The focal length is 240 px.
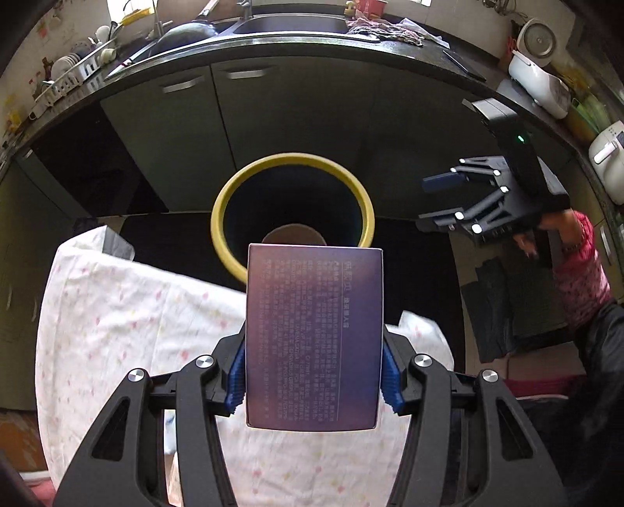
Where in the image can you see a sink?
[293, 27]

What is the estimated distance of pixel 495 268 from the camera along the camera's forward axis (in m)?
1.006

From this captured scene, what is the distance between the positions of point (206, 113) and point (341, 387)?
2.276ft

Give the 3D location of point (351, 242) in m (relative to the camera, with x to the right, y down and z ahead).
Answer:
(0.067, -0.024, 0.381)

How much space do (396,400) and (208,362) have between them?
2.58 inches

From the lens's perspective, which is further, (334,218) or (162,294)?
(334,218)

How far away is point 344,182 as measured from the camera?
0.368 meters

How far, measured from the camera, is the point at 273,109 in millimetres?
536

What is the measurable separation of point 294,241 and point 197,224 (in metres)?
0.726

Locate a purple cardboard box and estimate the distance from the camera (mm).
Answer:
(315, 335), 83 mm

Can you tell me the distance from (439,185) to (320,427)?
0.946ft

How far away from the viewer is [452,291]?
96.2 cm

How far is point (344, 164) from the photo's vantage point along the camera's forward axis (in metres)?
0.735

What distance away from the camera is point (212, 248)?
3.147 ft

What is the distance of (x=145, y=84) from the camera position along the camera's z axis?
39.2 centimetres

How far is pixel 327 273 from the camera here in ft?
0.287

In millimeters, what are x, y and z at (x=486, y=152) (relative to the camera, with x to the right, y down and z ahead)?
(590, -349, 583)

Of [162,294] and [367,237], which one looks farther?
[367,237]
